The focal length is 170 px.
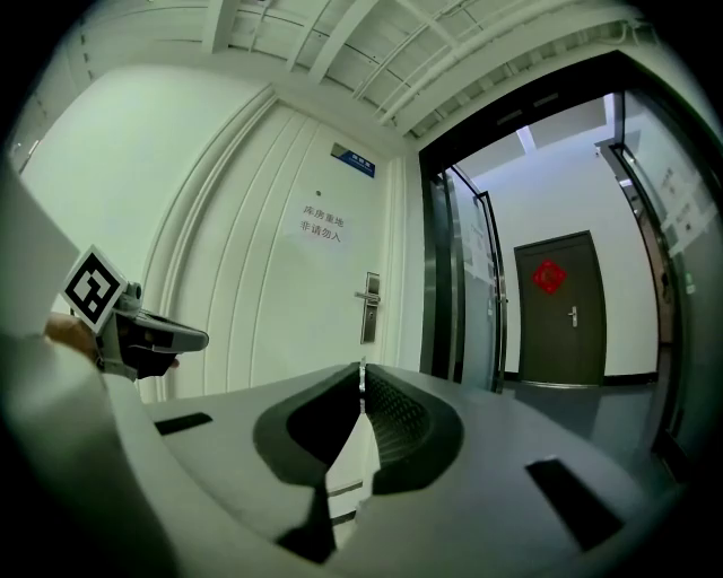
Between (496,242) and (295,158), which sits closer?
(295,158)

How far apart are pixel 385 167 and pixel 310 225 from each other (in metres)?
0.746

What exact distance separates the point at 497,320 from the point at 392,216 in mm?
1233

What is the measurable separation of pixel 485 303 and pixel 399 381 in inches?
53.69

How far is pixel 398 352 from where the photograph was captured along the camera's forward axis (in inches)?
31.12

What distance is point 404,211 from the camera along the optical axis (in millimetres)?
969

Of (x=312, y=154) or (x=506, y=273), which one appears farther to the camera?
(x=506, y=273)

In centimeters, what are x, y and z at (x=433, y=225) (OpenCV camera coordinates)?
(45.2, -38.5, 102.6)

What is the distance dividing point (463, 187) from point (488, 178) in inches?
121.81

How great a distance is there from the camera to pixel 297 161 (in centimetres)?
68.9

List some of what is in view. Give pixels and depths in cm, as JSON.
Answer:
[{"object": "thin metal key", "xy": [363, 369], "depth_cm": 10.1}]

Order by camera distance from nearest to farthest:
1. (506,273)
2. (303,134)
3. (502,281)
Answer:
(303,134) < (502,281) < (506,273)

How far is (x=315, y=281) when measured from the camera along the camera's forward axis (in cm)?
67.4

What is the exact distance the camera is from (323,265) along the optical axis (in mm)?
702

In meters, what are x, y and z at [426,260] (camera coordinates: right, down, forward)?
(0.391, -0.151, 1.013)

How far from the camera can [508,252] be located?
2626mm

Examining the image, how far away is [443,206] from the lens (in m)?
1.136

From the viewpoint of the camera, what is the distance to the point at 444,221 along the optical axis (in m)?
1.094
